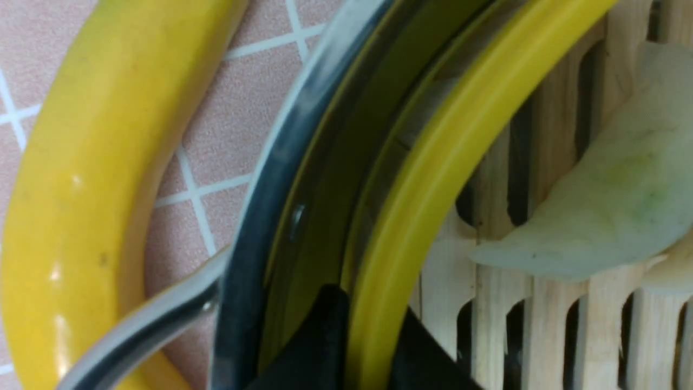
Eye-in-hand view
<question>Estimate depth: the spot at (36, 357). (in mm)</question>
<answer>123</answer>
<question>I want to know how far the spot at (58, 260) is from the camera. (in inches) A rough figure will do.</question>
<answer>5</answer>
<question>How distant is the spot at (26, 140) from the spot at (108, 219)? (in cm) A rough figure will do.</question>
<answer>4</answer>
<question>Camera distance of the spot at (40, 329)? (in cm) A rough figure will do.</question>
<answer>12</answer>
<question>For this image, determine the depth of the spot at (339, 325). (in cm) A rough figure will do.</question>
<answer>9</answer>
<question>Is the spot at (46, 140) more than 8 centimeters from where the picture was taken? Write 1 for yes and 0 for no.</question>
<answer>1</answer>
